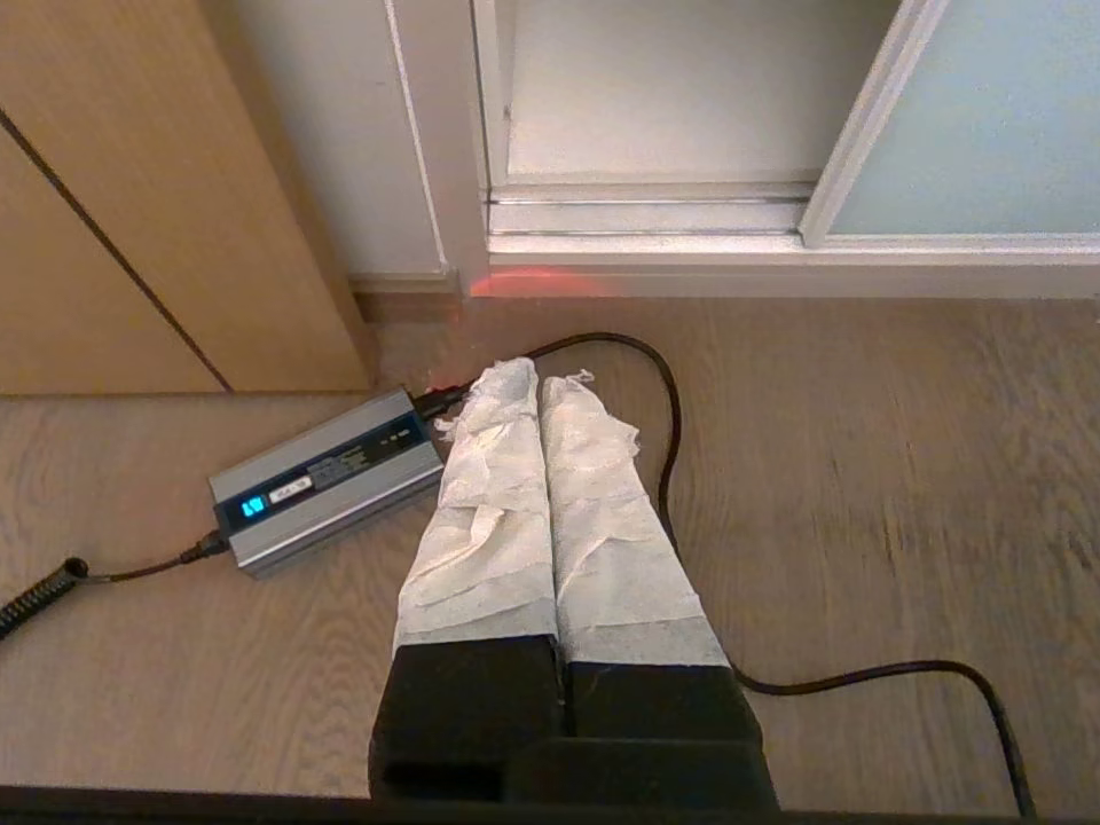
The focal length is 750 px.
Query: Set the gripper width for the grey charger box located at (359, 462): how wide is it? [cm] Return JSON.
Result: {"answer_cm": 11.0}
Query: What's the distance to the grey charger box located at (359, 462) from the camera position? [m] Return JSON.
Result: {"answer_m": 0.756}
